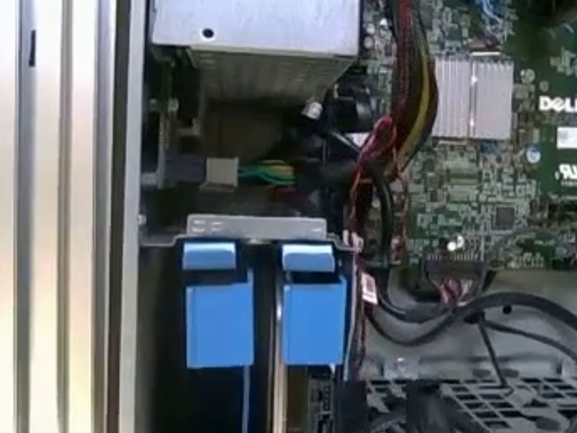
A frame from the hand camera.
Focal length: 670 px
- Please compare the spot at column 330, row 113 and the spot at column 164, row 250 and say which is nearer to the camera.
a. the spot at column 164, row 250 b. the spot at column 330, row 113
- a
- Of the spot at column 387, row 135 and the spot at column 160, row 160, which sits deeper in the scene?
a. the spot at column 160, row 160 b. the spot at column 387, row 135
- b
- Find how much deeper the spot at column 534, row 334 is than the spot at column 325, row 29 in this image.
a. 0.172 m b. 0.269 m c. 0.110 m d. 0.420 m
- a
